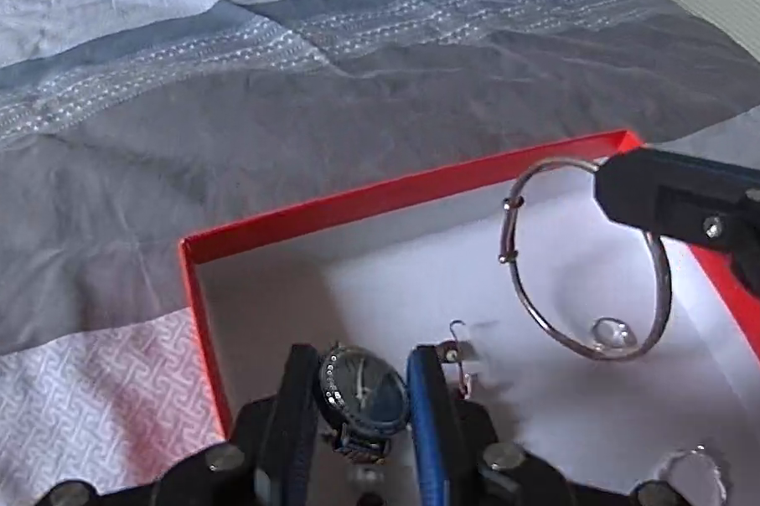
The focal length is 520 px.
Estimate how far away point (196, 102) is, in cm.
27.8
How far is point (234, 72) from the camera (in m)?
0.30
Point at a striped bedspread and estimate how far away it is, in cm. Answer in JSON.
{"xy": [100, 41], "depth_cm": 32.7}
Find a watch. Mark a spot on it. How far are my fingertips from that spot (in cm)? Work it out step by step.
Where the fingertips would meet: at (364, 359), depth ≈ 13.1 cm
Watch: at (360, 393), depth ≈ 10.5 cm
Ahead = object depth - fingertip depth = 10.5 - 13.1 = -2.6 cm
Right of the fingertips ≈ -0.1 cm
Down from the fingertips ≈ 0.1 cm
Distance = √(ahead² + right² + down²) = √((-2.6)² + (-0.1)² + 0.1²) = 2.6 cm
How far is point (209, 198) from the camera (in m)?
0.23
